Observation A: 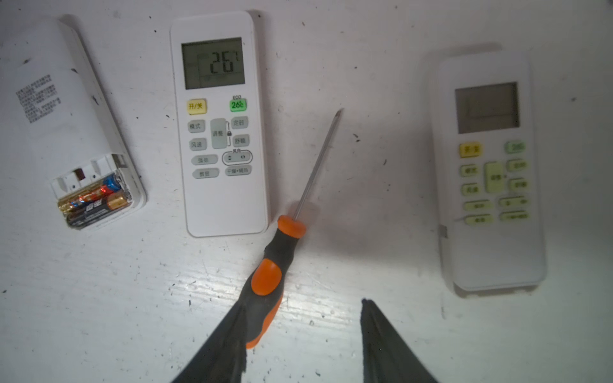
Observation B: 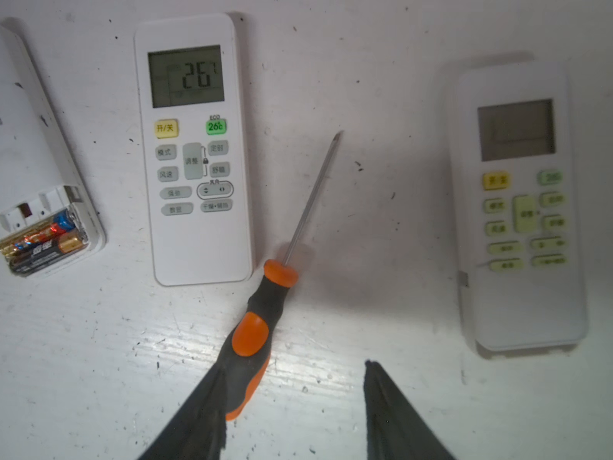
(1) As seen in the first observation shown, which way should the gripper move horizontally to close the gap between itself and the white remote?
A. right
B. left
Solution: B. left
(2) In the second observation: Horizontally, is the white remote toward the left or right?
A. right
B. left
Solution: B. left
